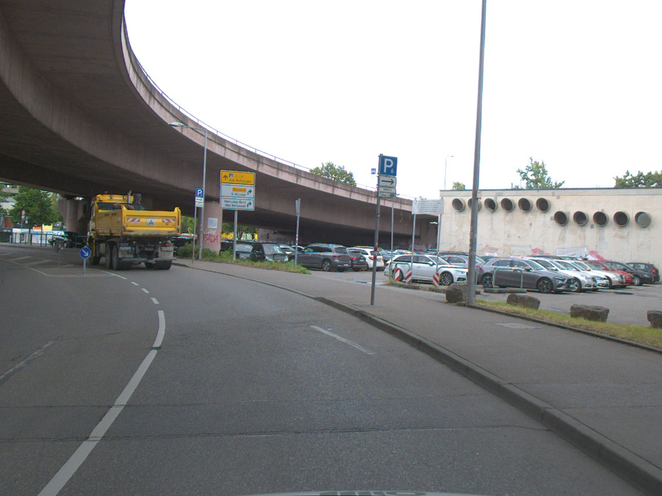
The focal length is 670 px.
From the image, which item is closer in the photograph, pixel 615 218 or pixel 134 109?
pixel 134 109

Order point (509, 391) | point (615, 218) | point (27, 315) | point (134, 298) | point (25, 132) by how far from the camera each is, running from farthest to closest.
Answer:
point (615, 218), point (25, 132), point (134, 298), point (27, 315), point (509, 391)

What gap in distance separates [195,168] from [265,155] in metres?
5.74

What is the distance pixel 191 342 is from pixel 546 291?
22253 millimetres

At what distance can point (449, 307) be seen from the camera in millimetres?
15497

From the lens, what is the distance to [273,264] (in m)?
32.7

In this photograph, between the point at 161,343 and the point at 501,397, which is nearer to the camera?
the point at 501,397

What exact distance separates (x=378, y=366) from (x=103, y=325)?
6.20 m

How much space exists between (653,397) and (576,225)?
49.3 m

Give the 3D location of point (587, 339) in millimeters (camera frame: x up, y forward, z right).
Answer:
(-1326, 10046, 3874)

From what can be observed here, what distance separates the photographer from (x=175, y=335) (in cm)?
1108

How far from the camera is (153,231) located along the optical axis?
28761 mm

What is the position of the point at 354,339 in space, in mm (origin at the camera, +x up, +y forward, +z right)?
(-1394, 10697, 381)

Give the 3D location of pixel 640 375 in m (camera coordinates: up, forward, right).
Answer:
(-1.34, 7.32, 3.40)

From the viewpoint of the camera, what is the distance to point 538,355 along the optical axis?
849 centimetres

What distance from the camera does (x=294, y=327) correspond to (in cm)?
1220

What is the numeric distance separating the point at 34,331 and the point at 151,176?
3630 centimetres

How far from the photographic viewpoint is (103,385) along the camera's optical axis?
24.1 feet

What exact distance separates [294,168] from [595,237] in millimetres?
25239

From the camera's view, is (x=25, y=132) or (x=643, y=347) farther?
(x=25, y=132)

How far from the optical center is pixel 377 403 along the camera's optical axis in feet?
21.4

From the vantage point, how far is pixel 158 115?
1475 inches

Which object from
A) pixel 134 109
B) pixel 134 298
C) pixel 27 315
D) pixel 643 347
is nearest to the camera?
pixel 643 347
